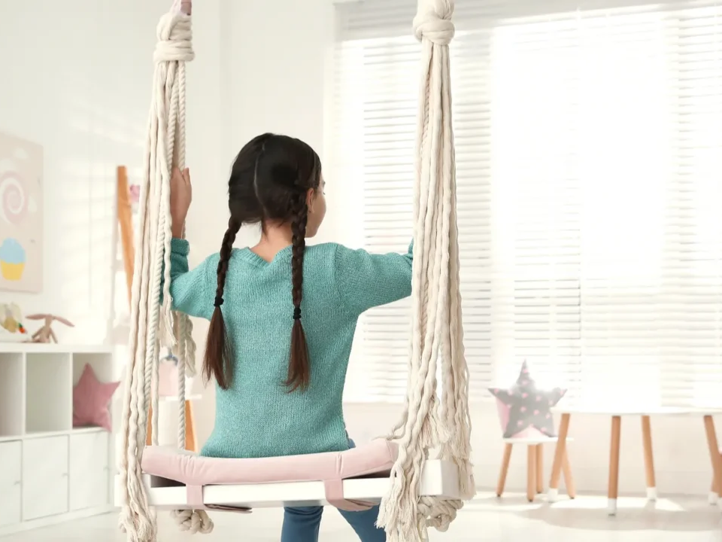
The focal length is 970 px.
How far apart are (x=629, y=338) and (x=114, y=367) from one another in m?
2.65

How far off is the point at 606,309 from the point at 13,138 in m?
3.10

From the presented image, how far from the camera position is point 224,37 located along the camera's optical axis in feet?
19.7

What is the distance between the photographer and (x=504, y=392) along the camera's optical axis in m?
4.80

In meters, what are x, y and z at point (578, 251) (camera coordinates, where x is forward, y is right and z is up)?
(5.29, 1.18, 0.11)

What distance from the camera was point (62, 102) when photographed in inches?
187

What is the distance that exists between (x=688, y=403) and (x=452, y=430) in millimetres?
3832

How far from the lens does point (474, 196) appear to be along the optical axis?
5507 millimetres

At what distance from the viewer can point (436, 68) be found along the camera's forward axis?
5.31ft

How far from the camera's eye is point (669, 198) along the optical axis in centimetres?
519

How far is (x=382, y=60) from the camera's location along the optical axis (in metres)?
5.69

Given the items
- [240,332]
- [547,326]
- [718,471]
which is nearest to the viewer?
[240,332]

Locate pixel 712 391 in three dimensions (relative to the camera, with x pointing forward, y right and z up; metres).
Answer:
(5.03, 1.81, -0.62)

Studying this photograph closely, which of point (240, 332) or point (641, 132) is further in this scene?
point (641, 132)

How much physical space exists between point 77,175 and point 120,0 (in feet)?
3.54

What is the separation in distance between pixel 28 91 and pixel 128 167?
32.9 inches

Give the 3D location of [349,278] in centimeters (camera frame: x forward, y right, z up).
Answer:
(166, -2, -1)

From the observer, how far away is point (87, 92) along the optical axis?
493 centimetres

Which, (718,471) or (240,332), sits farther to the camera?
(718,471)

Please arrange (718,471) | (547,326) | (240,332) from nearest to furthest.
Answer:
1. (240,332)
2. (718,471)
3. (547,326)

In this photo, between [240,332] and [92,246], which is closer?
[240,332]

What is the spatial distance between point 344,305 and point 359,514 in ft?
1.35

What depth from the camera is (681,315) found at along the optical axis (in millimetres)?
5104
